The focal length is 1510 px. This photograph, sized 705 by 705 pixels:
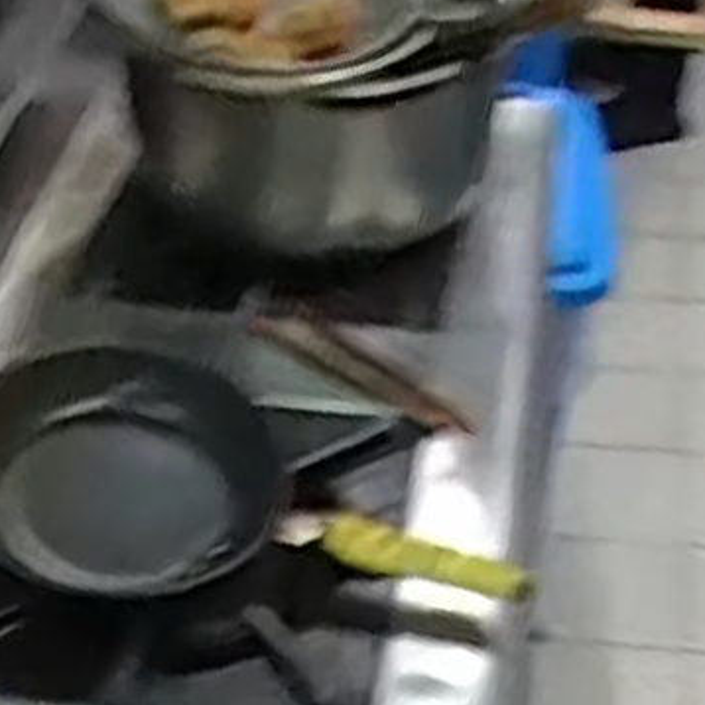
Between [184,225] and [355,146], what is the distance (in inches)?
6.70

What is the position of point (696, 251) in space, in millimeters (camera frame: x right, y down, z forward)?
(637, -187, 2795)

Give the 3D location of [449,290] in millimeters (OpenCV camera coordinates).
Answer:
(85, -53, 1323)

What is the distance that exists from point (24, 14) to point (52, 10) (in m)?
0.028

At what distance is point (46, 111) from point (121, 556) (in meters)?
0.516

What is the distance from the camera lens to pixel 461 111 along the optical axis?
1.226m

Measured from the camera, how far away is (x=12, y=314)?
110.0 cm

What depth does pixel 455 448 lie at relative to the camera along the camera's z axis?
1134mm

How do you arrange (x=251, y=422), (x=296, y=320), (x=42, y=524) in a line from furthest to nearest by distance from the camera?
(x=296, y=320)
(x=251, y=422)
(x=42, y=524)

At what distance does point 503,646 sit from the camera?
972 mm

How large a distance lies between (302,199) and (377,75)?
0.406 ft

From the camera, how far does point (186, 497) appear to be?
101.2cm

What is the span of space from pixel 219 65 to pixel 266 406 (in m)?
0.262

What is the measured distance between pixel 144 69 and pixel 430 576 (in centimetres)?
48.2

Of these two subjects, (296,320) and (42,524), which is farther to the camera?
(296,320)

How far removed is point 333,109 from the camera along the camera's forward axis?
3.854ft

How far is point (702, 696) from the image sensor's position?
6.308 ft

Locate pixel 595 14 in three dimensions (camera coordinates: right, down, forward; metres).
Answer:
(0.185, -0.254, 1.166)

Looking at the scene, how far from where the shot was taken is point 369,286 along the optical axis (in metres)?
1.289

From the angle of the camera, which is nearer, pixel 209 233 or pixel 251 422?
pixel 251 422

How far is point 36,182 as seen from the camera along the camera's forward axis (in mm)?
1385

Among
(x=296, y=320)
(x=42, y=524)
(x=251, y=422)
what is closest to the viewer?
(x=42, y=524)
